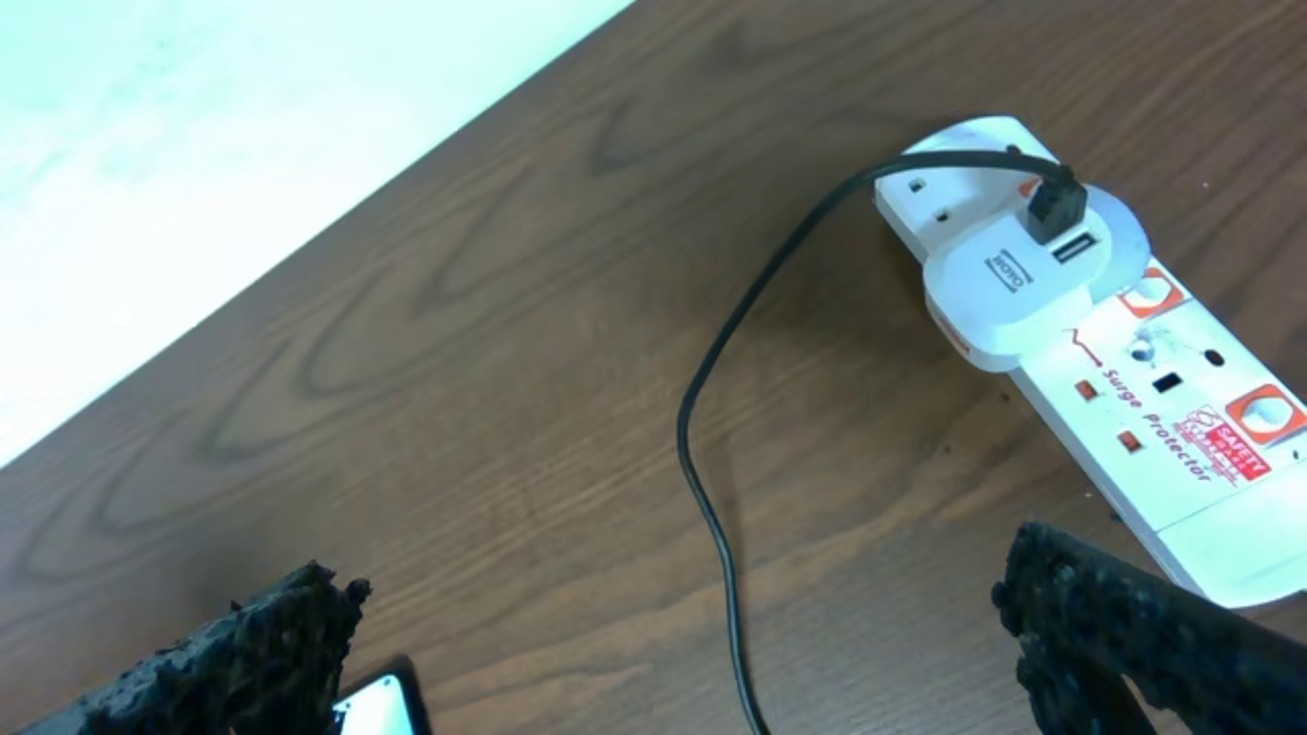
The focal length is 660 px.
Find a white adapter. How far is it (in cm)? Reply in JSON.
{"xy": [1177, 421], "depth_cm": 22.9}
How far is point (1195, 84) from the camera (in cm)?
28.3
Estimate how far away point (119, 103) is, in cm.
34.2
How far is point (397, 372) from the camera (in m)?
0.403
